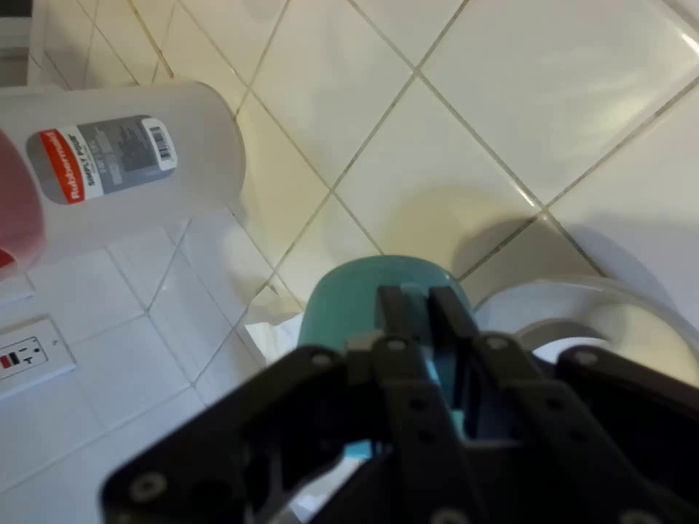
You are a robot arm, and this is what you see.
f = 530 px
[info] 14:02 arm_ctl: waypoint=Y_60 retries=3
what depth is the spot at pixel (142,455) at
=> 3.5 inches
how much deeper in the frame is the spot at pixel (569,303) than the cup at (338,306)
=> 3.3 inches
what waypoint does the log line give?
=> Y_60
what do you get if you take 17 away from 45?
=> 45 minus 17 is 28.
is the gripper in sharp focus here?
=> no, the dark gripper up close looks a bit blurry.
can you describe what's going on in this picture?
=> a dark gripper is reaching over a teal object on a white tiled surface. there's a clear container with a red lid and a rubbermaid label off to the left, and a pale round item on the right. a wall outlet shows up near the left edge.
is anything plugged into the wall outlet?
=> no, nothing's plugged in
